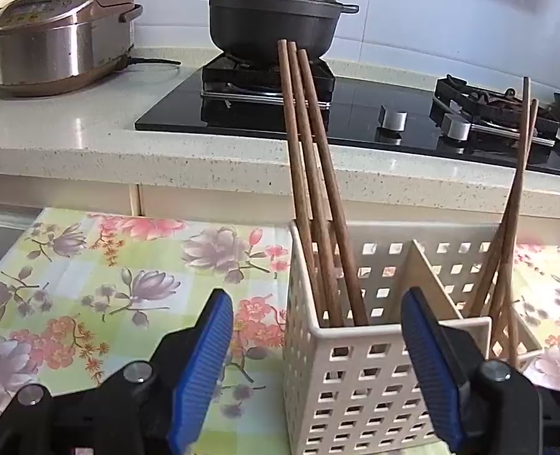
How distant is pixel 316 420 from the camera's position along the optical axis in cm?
19.2

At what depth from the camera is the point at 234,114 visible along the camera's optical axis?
526 mm

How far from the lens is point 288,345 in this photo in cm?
23.7

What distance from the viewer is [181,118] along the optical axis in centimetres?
49.1

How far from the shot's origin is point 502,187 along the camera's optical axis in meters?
0.420

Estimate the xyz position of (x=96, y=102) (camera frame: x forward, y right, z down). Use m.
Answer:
(0.567, -0.309, -0.200)

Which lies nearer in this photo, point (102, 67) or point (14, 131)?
point (14, 131)

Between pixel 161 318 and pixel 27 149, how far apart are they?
0.916 ft

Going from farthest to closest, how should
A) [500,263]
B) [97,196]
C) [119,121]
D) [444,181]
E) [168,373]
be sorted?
1. [119,121]
2. [97,196]
3. [444,181]
4. [500,263]
5. [168,373]

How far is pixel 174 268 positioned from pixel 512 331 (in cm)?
32.1

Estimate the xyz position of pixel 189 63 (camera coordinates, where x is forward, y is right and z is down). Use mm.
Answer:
(871, -230, -396)

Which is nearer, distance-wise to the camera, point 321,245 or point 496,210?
point 321,245

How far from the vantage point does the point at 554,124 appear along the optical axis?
589 mm

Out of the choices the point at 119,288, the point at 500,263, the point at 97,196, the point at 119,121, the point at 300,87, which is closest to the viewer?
the point at 300,87

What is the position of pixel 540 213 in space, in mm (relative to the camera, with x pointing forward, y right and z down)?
(440, 352, -15)

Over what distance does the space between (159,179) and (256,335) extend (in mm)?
206

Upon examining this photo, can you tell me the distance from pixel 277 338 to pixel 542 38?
3.613 ft

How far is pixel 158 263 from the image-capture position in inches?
15.83

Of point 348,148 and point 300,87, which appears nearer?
point 300,87

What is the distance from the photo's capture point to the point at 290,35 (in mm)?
547

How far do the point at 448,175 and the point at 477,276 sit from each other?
0.227m

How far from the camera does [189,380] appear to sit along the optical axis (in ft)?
0.288

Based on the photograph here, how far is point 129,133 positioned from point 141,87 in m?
0.262
